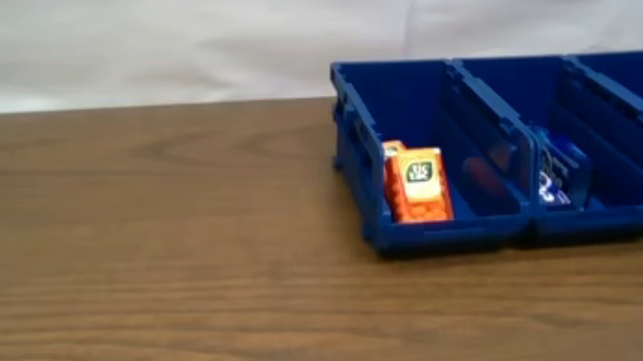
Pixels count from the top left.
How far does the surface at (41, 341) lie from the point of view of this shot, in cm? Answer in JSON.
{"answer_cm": 32.2}

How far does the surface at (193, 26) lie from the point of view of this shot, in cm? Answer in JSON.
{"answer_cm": 56.9}

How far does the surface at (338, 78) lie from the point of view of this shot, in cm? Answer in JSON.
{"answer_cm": 45.0}

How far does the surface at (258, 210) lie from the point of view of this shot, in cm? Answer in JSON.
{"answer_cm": 44.5}

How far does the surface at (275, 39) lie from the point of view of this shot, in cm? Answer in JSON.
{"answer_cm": 58.9}

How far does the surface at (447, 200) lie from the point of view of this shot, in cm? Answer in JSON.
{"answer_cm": 40.6}

